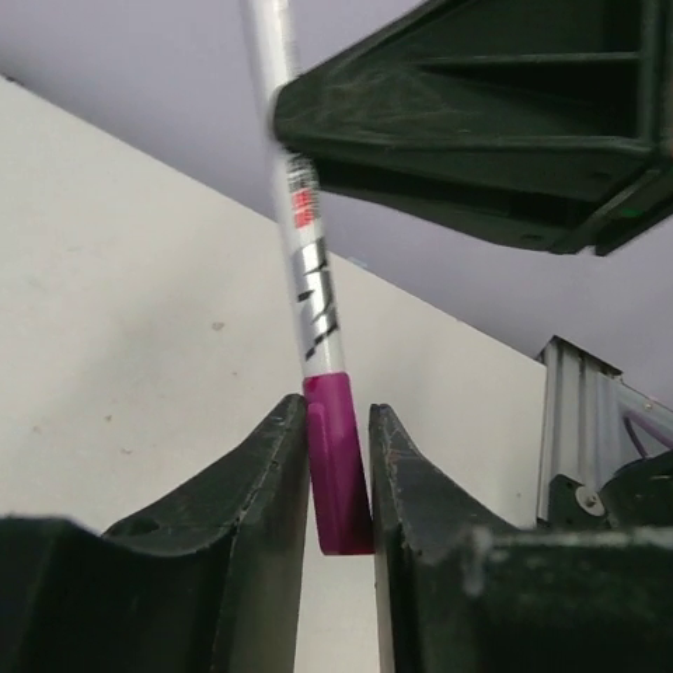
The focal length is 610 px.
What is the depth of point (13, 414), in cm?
39.7
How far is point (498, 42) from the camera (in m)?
0.137
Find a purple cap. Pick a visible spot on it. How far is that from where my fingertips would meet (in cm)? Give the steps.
Where the fingertips would meet: at (340, 413), depth ≈ 14.9 cm
Purple cap: at (332, 440), depth ≈ 13.1 cm
Forward = object depth - fingertip depth = 13.1 - 14.9 = -1.8 cm
Right of the fingertips ≈ -0.1 cm
Down from the fingertips ≈ 0.4 cm
Distance = √(forward² + right² + down²) = √((-1.8)² + (-0.1)² + 0.4²) = 1.8 cm
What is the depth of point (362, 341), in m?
0.584
